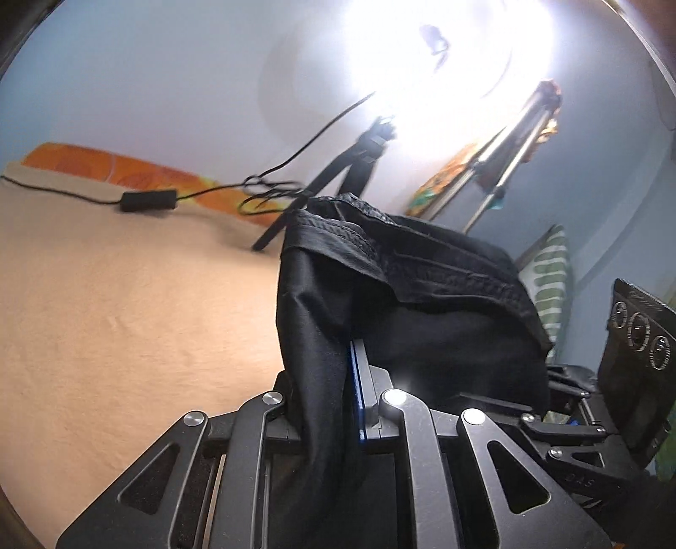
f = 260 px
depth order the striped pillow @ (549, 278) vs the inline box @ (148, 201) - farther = The striped pillow.
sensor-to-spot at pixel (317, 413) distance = 0.080 m.
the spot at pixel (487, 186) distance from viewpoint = 0.361 m.
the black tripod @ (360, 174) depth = 0.242 m.
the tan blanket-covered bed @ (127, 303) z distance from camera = 0.148 m.
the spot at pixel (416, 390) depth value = 0.119 m.
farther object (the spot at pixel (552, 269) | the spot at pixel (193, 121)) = The spot at pixel (552, 269).
